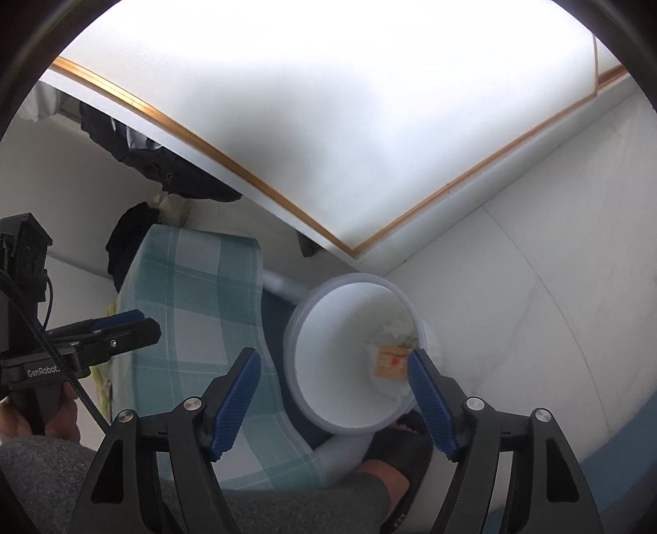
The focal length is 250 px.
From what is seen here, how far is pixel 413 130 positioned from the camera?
272 millimetres

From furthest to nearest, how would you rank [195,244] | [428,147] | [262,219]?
[262,219] > [195,244] > [428,147]

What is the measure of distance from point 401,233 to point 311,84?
30.3 cm

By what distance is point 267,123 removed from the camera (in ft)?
0.703

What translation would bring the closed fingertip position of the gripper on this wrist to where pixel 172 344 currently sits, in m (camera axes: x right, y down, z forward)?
(-0.190, 0.032, 0.115)

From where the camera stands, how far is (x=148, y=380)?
0.198 m

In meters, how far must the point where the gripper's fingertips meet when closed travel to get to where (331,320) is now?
0.264

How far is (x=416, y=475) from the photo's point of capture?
33.2 cm

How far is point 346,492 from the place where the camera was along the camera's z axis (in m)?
0.206

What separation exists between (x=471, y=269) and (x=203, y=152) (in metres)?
0.480

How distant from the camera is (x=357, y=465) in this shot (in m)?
0.336

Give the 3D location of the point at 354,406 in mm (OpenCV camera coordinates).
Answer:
(28, 180, 348)

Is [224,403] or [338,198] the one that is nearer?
[224,403]

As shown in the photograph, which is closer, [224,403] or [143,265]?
[224,403]

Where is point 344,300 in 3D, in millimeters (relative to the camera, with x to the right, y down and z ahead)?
(13, 22, 369)

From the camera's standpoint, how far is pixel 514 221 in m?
0.413

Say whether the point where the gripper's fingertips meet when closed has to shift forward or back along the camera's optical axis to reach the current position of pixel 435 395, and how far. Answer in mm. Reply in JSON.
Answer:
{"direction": "back", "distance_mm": 51}

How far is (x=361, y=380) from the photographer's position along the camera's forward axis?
1.476 ft

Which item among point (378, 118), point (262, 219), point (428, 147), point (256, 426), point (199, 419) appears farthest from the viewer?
point (262, 219)

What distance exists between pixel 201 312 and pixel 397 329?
1.139ft

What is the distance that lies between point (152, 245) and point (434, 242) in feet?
1.708

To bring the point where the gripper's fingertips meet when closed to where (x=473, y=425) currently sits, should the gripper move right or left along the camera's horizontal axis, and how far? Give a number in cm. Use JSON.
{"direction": "right", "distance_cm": 4.2}

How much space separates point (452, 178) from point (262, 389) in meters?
0.443

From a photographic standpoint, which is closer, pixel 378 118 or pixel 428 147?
pixel 378 118

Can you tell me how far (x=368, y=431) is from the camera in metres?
0.247

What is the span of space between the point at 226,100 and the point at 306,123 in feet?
0.292

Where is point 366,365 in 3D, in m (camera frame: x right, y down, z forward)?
(0.062, 0.155, 0.476)
